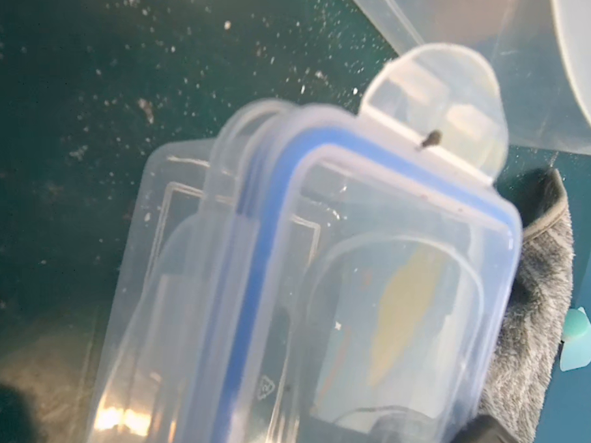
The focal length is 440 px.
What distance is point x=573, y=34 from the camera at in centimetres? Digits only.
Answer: 10.8
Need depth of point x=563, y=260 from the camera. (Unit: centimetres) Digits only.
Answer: 30.2
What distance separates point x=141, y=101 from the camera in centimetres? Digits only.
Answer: 9.6
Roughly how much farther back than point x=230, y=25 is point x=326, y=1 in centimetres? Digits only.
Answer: 2.5
